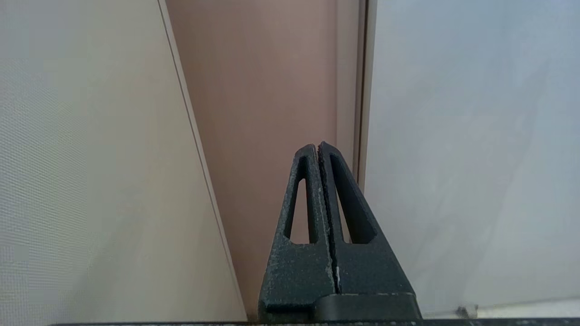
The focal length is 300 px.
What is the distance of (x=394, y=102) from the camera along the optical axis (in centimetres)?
50.5

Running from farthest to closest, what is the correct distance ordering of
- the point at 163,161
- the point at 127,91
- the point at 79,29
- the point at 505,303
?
1. the point at 505,303
2. the point at 163,161
3. the point at 127,91
4. the point at 79,29

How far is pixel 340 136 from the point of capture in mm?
565

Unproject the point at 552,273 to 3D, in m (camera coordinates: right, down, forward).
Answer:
(0.651, 0.262, 0.718)

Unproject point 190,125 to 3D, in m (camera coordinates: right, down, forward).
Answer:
(-0.155, -0.066, 0.452)

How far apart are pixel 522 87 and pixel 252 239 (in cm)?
61.6

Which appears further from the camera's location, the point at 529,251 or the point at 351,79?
the point at 529,251

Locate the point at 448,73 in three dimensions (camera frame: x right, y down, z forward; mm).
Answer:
(263, -156, 481)

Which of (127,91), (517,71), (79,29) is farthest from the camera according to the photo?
(517,71)

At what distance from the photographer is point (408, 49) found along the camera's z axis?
18.24 inches

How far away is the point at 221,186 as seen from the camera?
0.638 metres

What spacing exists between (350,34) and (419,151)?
0.247m

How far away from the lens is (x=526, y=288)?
2.432 ft

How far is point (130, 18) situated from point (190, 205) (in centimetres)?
24.8

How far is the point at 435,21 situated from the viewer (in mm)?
444

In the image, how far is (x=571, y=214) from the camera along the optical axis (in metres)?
0.630

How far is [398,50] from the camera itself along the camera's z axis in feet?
1.522

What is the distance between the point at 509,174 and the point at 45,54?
714 mm

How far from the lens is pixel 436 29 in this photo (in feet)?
1.473

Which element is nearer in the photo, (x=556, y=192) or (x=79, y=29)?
(x=79, y=29)

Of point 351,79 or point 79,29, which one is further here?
point 351,79

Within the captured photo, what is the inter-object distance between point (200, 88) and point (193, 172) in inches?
6.91

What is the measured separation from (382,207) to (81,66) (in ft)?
1.794
